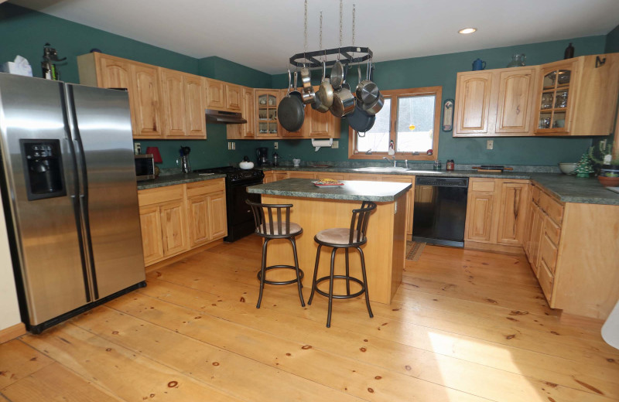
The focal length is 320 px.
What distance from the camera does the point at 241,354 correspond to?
6.68ft

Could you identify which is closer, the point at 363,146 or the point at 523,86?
the point at 523,86

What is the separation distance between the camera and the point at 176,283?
3.13 meters

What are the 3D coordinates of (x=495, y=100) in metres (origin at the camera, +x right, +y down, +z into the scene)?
(2.33, -1.25, 3.96)

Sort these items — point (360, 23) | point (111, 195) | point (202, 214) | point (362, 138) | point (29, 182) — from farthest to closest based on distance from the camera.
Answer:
point (362, 138) > point (202, 214) > point (360, 23) > point (111, 195) > point (29, 182)

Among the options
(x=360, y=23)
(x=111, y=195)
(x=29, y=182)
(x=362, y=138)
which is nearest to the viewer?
(x=29, y=182)

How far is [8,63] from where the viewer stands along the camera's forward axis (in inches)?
88.7

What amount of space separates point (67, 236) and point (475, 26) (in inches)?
169

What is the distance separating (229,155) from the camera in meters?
5.14

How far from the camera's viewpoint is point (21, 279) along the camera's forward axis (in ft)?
7.27

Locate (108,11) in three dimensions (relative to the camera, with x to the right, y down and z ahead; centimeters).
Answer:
(-187, -177, 296)

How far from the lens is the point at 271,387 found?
176 centimetres

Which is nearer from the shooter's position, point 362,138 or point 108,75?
point 108,75

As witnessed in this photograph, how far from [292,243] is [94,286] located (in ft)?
5.41

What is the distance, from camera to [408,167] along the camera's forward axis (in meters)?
4.79

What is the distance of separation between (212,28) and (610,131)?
434 centimetres

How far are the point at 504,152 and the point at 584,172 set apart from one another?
98 centimetres

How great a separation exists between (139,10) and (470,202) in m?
4.14

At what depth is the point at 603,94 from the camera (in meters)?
3.25

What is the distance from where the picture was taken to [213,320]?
2439 mm

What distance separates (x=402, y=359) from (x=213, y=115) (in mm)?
3661

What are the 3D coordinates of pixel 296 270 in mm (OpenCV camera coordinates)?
(-104, 572, 2590)

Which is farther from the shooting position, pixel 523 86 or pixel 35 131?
pixel 523 86
